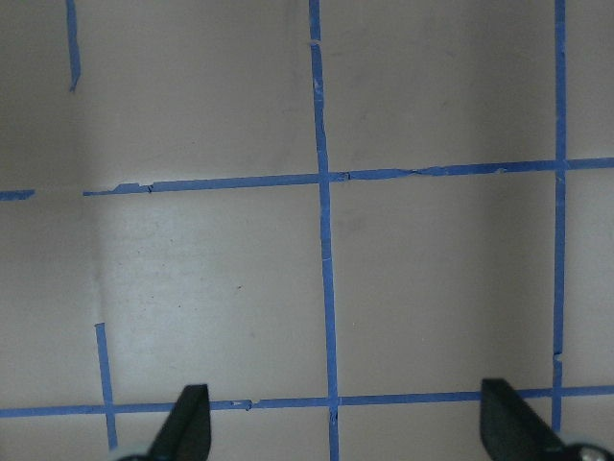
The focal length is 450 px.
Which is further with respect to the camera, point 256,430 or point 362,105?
point 256,430

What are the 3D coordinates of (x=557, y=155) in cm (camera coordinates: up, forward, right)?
(7.6, 44.7, 25.0)

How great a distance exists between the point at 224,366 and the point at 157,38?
1.132 ft

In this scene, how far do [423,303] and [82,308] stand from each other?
0.36m

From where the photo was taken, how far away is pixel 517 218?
1.495 ft

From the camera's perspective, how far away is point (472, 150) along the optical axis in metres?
0.45

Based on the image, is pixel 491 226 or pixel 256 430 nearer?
pixel 491 226

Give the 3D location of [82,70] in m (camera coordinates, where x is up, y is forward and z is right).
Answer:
(0.162, 0.450, -0.228)

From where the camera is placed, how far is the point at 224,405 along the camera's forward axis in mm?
487

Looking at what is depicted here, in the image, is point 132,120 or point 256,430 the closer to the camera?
point 132,120

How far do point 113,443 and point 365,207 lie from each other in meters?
0.38

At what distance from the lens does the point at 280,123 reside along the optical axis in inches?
17.75

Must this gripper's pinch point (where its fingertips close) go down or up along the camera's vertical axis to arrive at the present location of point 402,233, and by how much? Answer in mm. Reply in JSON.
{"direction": "up", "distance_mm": 54}

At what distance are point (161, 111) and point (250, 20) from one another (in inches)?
5.00

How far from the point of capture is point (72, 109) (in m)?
0.46

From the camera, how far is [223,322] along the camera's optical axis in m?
0.48

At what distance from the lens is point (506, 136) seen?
0.45 m

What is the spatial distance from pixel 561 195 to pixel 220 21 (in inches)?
15.13

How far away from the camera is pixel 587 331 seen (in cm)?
46.7

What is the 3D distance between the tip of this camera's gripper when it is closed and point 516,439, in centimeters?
6.0

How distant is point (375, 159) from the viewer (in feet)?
1.49

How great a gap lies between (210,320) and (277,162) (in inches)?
7.15

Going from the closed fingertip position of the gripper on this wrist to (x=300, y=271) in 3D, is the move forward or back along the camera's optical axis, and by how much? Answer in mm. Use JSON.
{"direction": "forward", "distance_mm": 308}

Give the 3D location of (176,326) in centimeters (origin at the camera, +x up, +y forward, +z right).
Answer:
(-10.2, 47.9, -14.2)

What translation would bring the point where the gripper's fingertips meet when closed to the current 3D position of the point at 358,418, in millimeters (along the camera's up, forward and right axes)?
(-146, 325, 42)
